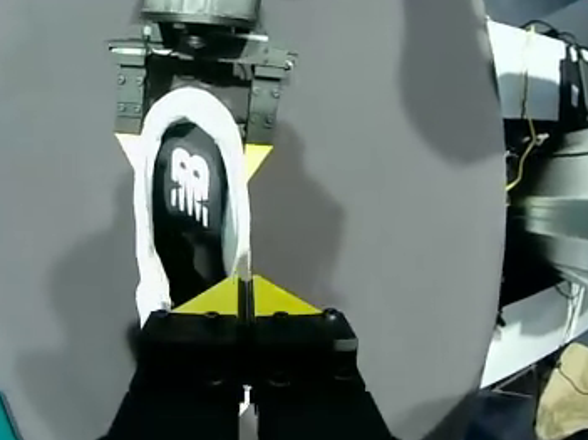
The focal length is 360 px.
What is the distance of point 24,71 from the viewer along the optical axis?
255 millimetres

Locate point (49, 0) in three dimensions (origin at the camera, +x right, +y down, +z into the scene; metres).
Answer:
(-0.253, -0.215, 0.248)

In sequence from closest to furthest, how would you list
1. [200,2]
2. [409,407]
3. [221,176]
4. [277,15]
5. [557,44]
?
[200,2] → [221,176] → [277,15] → [409,407] → [557,44]

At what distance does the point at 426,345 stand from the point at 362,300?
0.111m

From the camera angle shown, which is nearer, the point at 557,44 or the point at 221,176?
the point at 221,176

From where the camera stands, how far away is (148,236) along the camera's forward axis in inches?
9.09

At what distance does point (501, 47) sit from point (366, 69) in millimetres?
504

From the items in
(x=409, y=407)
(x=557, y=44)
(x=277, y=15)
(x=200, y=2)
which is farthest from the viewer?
(x=557, y=44)

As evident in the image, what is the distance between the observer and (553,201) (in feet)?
1.842

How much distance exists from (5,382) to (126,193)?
30.1 cm

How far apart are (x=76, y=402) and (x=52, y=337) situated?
87 millimetres

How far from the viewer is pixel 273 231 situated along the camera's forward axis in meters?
0.325

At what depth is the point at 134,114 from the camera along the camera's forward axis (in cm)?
22.8

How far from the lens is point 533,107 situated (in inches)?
24.80

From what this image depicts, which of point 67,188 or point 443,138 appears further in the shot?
point 443,138

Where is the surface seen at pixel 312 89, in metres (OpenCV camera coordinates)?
(0.018, -0.121, 0.315)

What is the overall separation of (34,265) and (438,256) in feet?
1.368

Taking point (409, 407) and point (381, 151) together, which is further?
point (409, 407)

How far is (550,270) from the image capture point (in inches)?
26.13

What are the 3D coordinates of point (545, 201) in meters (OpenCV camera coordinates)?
(0.505, -0.008, 0.584)

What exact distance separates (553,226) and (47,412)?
0.859 metres

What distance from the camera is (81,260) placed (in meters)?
0.293

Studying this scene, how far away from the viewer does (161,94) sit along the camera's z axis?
28.9cm
